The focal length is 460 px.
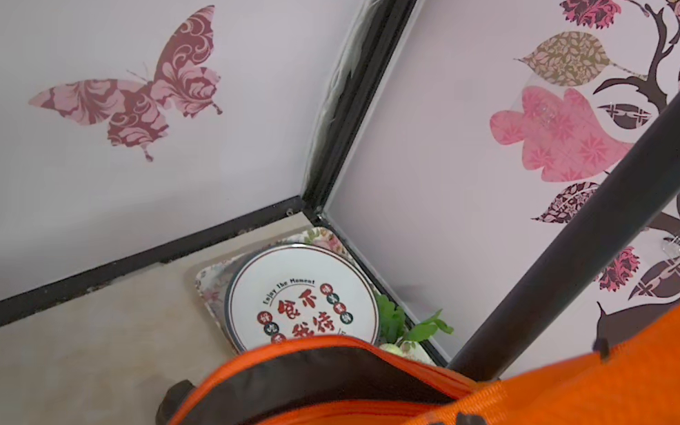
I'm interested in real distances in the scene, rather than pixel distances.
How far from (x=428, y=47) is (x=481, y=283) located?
1.069 ft

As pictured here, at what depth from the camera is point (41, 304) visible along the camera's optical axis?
583 mm

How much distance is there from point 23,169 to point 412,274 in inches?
19.49

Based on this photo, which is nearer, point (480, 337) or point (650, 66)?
point (480, 337)

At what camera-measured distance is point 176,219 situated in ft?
2.278

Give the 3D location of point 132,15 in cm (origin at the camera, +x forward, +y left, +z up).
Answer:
(46.3, 17.8, 16.7)

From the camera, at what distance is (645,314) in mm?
494

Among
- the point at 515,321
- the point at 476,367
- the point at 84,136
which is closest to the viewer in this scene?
the point at 515,321

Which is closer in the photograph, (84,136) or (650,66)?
(650,66)

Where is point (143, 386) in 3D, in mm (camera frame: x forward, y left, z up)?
(547, 191, -167)

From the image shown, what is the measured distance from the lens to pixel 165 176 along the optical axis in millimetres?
630

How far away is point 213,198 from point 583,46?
528mm

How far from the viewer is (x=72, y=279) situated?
61.8 centimetres

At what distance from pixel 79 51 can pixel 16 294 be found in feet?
0.890

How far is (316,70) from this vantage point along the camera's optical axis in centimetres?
67.0

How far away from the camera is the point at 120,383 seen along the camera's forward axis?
1.778 ft

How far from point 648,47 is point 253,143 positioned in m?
0.520

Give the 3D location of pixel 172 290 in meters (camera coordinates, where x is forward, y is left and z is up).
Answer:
(0.627, 0.190, -0.086)

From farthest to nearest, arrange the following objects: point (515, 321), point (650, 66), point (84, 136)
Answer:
1. point (84, 136)
2. point (650, 66)
3. point (515, 321)

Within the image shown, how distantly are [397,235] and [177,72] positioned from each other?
385mm

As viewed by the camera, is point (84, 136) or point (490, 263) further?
point (490, 263)

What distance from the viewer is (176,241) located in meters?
0.704

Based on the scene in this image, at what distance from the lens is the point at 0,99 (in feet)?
1.477
